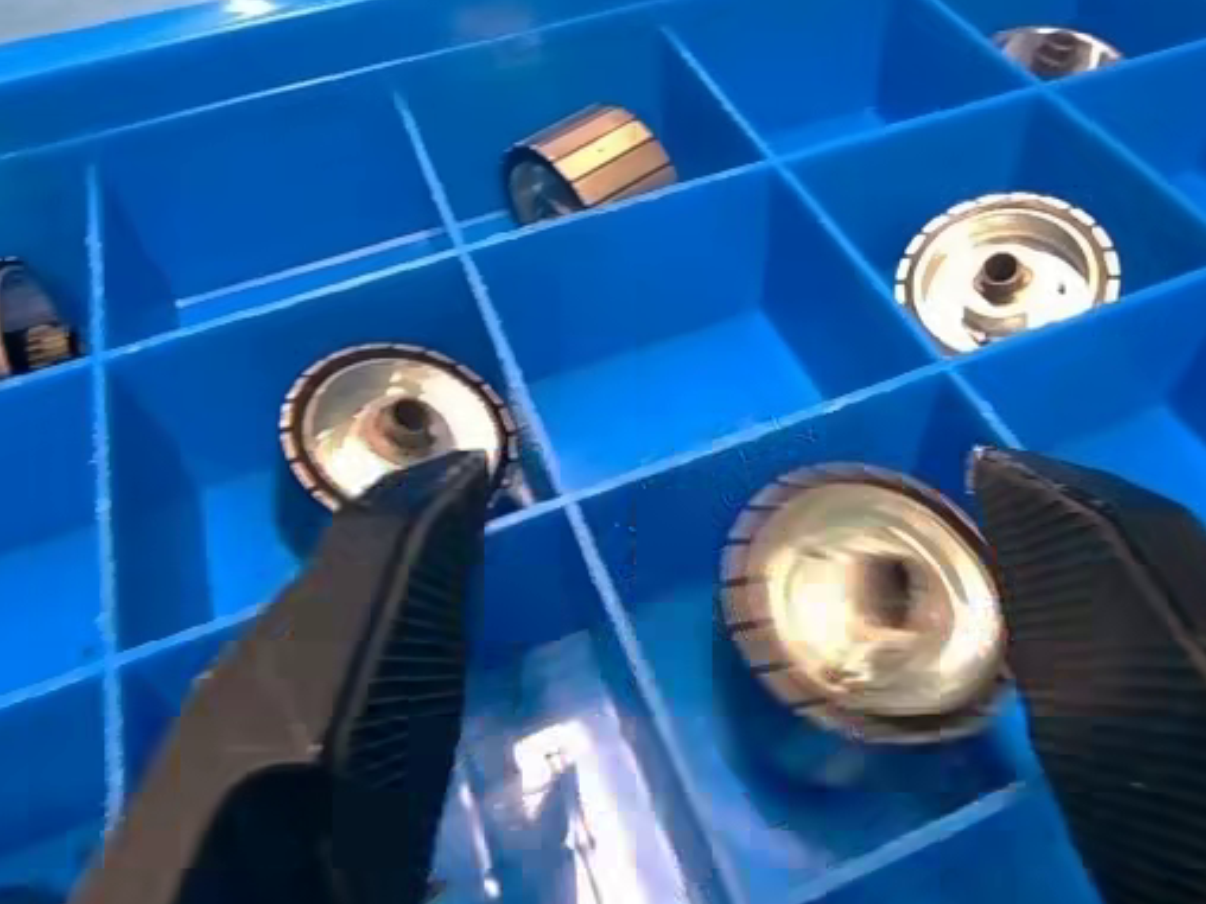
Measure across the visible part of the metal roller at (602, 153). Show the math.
True size ≈ 3.0 cm
Edge pixels: (507, 180), (656, 139)
Size in pixels = √((656 − 507)² + (180 − 139)²) = 155 px
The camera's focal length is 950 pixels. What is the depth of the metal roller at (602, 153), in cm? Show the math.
Depth = focal length × true size ÷ size in pixels = 950 × 3.0 ÷ 155 = 18.4 cm
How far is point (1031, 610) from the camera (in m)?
0.091
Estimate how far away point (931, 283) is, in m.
0.162
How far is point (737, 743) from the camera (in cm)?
13.4
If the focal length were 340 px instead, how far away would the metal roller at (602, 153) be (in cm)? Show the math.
Depth = focal length × true size ÷ size in pixels = 340 × 3.0 ÷ 155 = 6.6 cm
